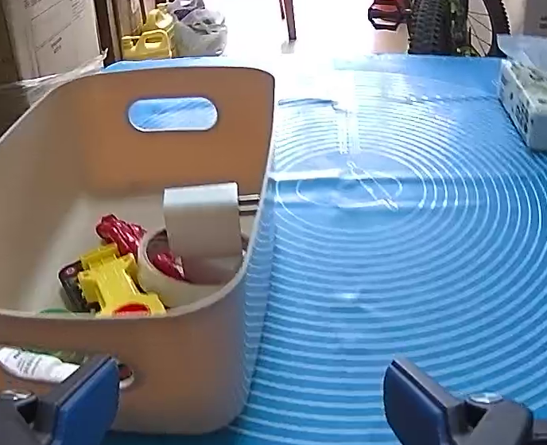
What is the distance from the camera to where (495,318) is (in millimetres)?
395

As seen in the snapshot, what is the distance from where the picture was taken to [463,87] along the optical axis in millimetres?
711

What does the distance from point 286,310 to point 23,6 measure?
0.906m

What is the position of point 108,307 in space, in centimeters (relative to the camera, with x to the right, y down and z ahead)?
(-10.1, 5.2, 35.4)

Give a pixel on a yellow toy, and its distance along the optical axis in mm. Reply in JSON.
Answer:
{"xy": [115, 284], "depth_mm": 375}

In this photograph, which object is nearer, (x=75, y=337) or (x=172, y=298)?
(x=75, y=337)

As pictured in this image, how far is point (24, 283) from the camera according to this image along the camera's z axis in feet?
1.382

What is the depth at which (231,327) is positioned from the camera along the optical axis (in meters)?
0.279

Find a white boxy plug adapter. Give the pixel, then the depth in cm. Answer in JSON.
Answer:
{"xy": [202, 224], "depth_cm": 38.6}

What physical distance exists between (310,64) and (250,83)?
1.066 ft

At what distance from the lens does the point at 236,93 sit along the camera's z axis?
49.3cm

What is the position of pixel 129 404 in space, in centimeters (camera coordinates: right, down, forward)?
(-7.8, 9.8, 30.4)

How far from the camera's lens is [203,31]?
191.3cm

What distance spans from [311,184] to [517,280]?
21.0 centimetres

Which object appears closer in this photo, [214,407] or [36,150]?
[214,407]

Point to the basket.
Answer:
(95, 342)

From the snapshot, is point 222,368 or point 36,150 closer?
point 222,368

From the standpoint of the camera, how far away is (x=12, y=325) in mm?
264

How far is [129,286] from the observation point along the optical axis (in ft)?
1.216

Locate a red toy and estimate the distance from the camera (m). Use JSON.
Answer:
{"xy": [121, 232], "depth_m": 0.435}

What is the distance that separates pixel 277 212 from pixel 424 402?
0.405m
